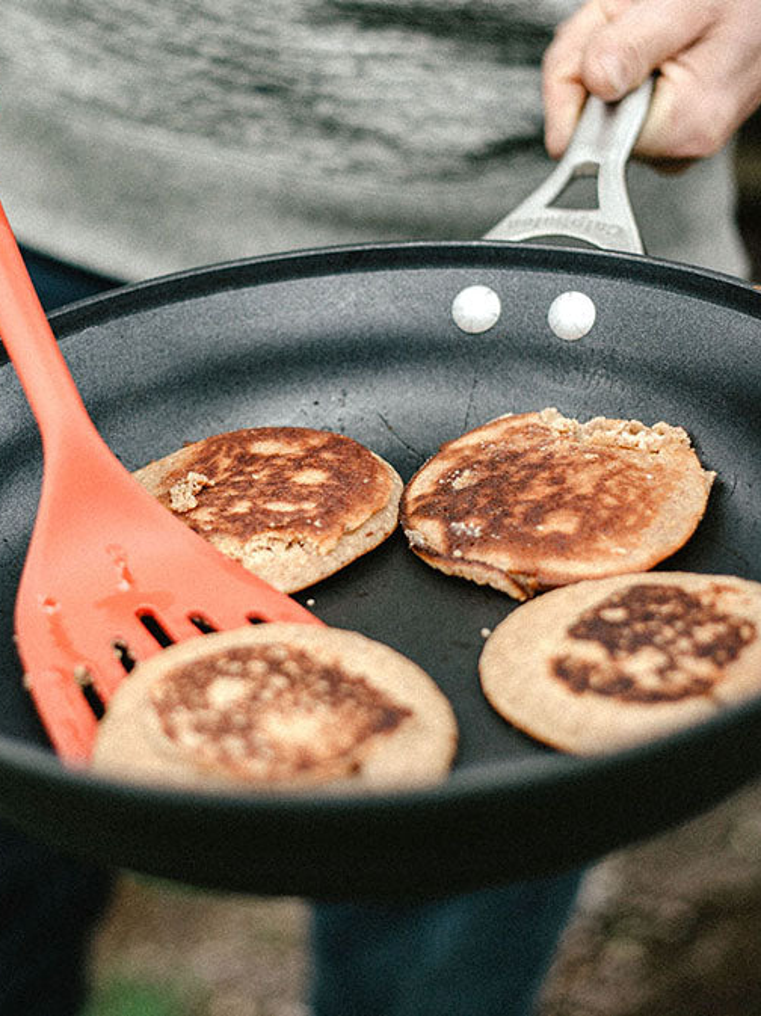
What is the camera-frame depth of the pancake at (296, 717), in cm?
48.8
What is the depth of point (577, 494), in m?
0.559
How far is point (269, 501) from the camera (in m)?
0.573
